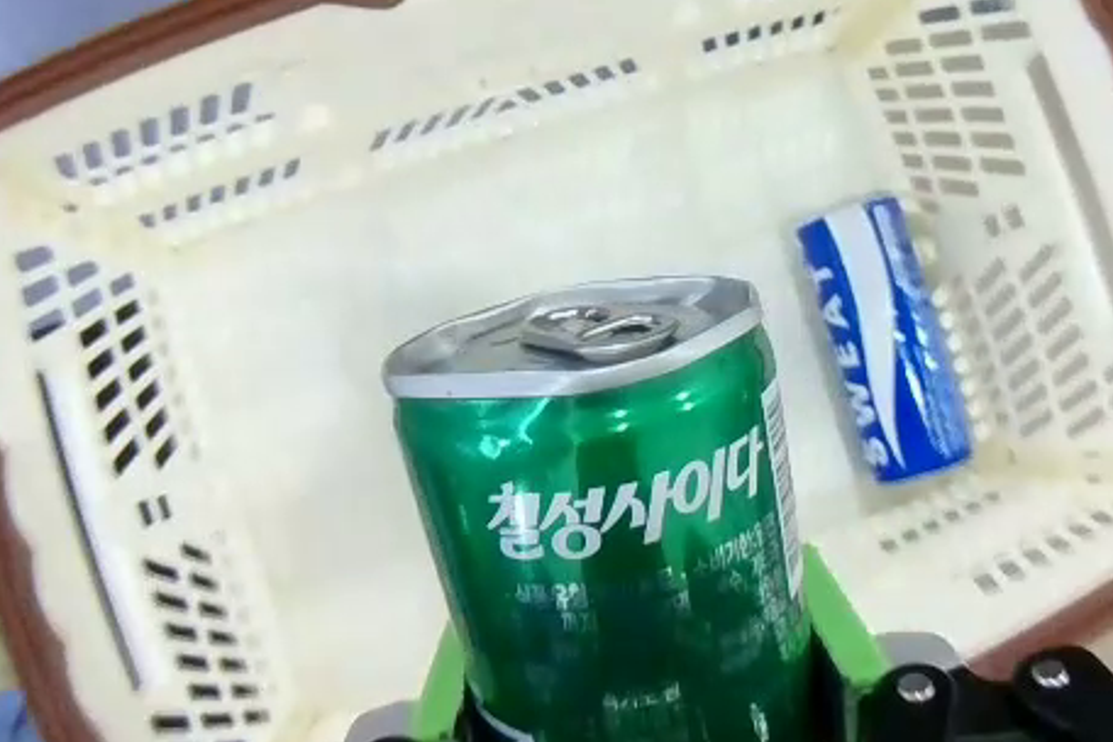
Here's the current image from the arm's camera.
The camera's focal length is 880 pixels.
Prompt: If you stood in front of the camera, facing it, which way, right or left, would you turn your head to look straight at the blue can near (875, 306)?
Response: Left.

Prompt: Counting objects from the left edge of the photo, would the blue can near (875, 306) be counted before the green can near (594, 433)?
Response: No.

